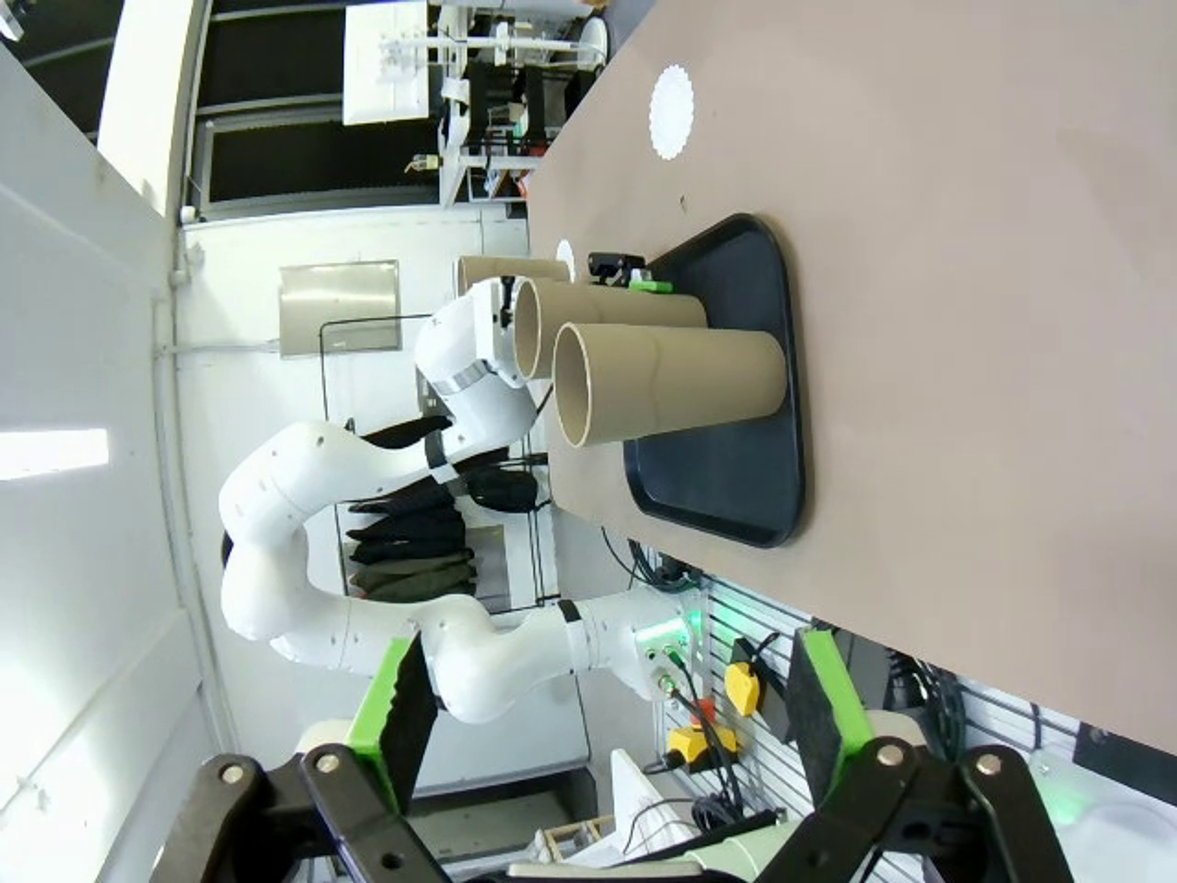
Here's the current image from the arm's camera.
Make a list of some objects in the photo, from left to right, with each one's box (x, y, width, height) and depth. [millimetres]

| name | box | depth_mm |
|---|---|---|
| brown cardboard tube | [456, 256, 114, 40] | 905 |
| brown cardboard tube | [513, 280, 193, 99] | 531 |
| brown cardboard tube | [554, 324, 233, 123] | 422 |
| black plastic tray | [623, 213, 183, 333] | 561 |
| yellow plug | [725, 662, 36, 55] | 814 |

